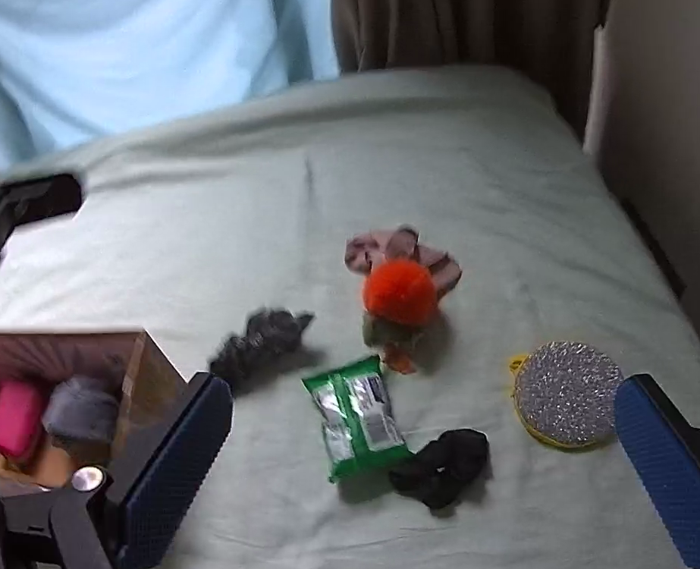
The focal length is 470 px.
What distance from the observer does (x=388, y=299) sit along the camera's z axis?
437 millimetres

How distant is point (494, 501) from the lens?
1.121 ft

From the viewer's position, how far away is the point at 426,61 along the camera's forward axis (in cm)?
82.1

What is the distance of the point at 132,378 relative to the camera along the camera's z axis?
0.374m

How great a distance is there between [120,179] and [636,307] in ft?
2.657

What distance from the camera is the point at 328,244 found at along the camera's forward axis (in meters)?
0.574

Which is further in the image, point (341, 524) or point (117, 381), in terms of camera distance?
point (117, 381)

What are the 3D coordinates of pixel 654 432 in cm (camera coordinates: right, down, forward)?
(6.4, 3.4, 8.1)

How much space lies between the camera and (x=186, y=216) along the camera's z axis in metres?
0.665

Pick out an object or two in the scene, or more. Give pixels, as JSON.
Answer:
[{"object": "pink pouch", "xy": [12, 416]}]

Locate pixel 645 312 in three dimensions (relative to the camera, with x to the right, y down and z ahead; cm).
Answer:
(30.2, 3.5, 41.4)

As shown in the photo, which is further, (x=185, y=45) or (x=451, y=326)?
(x=185, y=45)

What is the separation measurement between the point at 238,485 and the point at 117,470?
1.163 feet

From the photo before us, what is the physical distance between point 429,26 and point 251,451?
77.0 cm

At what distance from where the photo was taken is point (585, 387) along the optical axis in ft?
1.217

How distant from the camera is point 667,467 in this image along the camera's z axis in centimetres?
7.4

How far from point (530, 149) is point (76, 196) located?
0.614 m

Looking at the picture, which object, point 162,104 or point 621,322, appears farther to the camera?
point 162,104
